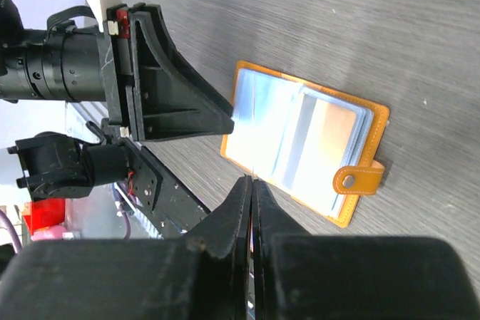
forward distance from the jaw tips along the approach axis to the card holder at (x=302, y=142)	91mm
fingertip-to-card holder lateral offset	42mm right
